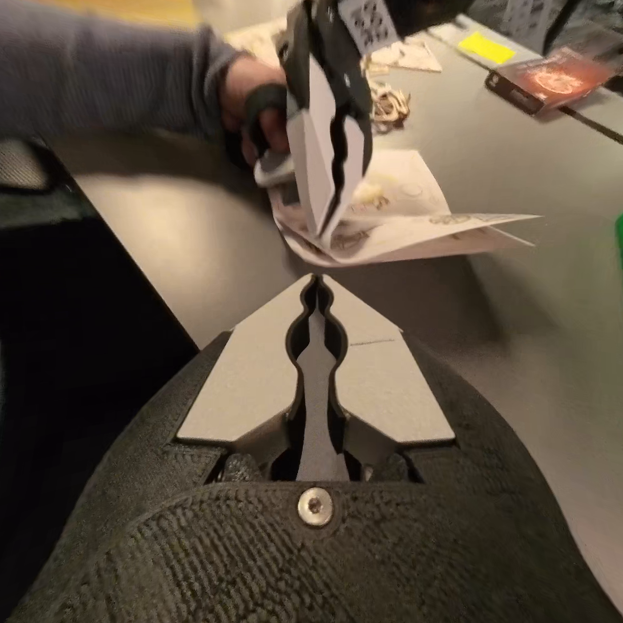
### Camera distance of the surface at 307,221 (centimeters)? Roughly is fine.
Approximately 16 centimeters.

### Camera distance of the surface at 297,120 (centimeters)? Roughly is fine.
Approximately 16 centimeters.

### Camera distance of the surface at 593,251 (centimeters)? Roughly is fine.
Approximately 27 centimeters.

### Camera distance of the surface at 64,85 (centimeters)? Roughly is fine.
Approximately 21 centimeters.

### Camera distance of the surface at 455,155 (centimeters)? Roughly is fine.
Approximately 32 centimeters.

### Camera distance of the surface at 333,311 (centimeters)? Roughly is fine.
Approximately 11 centimeters.

